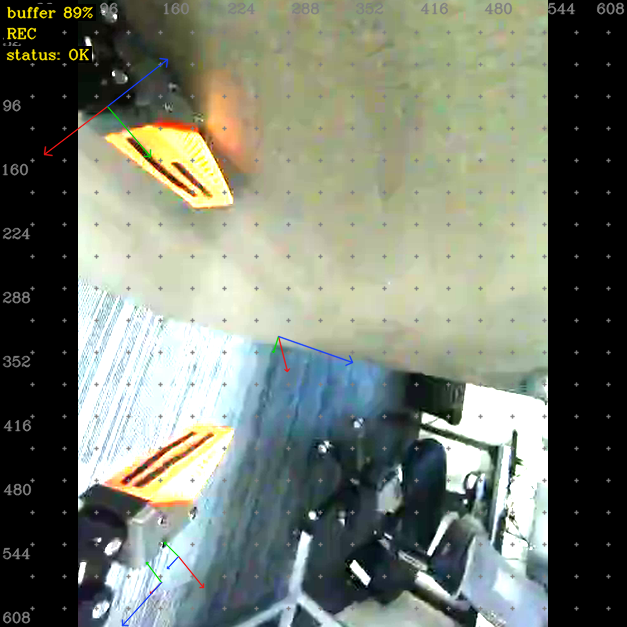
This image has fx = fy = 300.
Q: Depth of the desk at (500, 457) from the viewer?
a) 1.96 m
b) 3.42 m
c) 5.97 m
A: a
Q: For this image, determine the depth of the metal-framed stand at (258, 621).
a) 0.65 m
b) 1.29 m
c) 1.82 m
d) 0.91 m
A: b
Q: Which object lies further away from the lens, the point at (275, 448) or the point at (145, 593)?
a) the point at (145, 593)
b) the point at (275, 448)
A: b
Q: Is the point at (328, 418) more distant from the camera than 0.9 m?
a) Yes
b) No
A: a
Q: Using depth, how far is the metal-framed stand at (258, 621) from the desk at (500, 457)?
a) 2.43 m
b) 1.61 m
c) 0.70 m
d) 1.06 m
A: b
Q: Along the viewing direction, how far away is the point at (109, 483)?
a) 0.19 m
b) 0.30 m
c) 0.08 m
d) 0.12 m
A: d
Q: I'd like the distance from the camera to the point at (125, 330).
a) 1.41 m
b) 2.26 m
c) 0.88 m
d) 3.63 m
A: c
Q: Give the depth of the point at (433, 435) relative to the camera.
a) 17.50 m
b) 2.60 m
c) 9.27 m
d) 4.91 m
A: b
